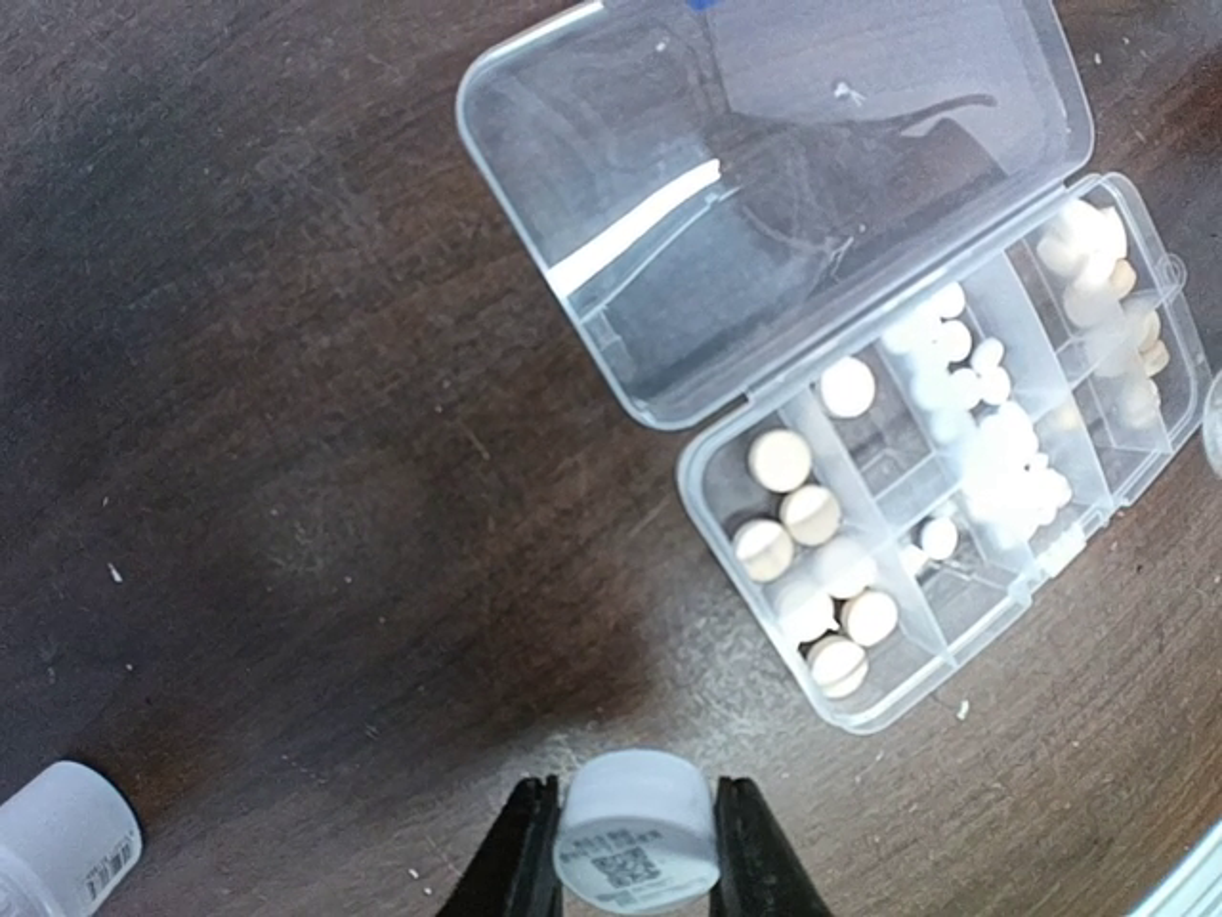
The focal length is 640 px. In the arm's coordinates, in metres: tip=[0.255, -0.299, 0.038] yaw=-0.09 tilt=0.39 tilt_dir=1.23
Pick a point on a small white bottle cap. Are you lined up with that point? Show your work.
Small white bottle cap: pixel (634, 851)
Going straight down, the gripper lands at: (633, 810)
Error right in the image ≈ -0.002 m
Error up in the image ≈ 0.003 m
Image right, in the arm's axes = (cos(yaw), sin(yaw)) = (cos(-0.09), sin(-0.09)) = (0.996, -0.090)
Image up, in the arm's axes = (-sin(yaw), cos(yaw)) = (0.090, 0.996)
Move = error right × image right + error up × image up = -0.002 × (0.996, -0.090) + 0.003 × (0.090, 0.996) = (-0.002, 0.003) m
Target = tip + move = (0.255, -0.299) + (-0.002, 0.003) = (0.253, -0.296) m
Distance to move = √((-0.002)² + 0.003²) = 0.004 m
Lined up (within 0.02 m)? 0.004 < 0.02, so yes
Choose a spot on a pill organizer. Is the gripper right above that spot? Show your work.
Pill organizer: pixel (739, 186)
Going straight down, the gripper lands at: (633, 810)
Error right in the image ≈ 0.022 m
Error up in the image ≈ 0.108 m
Image right, in the arm's axes = (cos(yaw), sin(yaw)) = (cos(-0.09), sin(-0.09)) = (0.996, -0.090)
Image up, in the arm's axes = (-sin(yaw), cos(yaw)) = (0.090, 0.996)
Move = error right × image right + error up × image up = 0.022 × (0.996, -0.090) + 0.108 × (0.090, 0.996) = (0.032, 0.106) m
Target = tip + move = (0.255, -0.299) + (0.032, 0.106) = (0.287, -0.193) m
Distance to move = √(0.032² + 0.106²) = 0.111 m
Lined up (within 0.02 m)? 0.111 ≥ 0.02, so no
